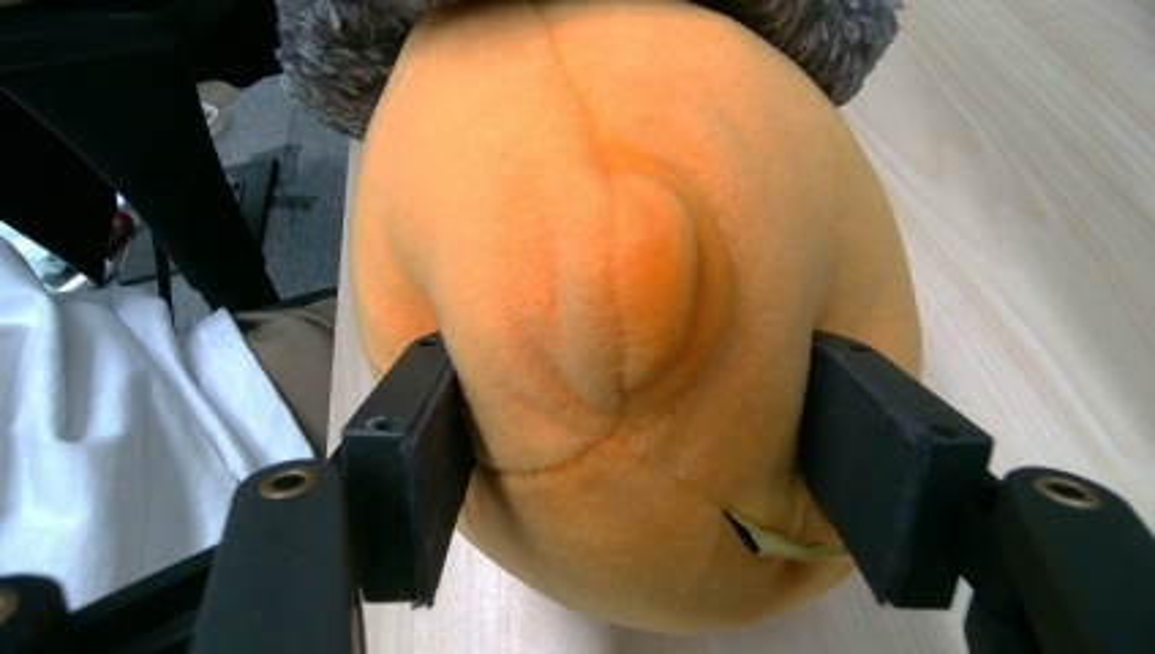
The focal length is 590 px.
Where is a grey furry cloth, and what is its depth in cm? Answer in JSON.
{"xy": [341, 34], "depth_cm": 11.7}
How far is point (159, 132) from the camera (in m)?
0.377
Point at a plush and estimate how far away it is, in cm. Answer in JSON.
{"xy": [622, 222], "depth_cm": 7.1}
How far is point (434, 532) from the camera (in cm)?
7.4
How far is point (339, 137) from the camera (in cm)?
143.4
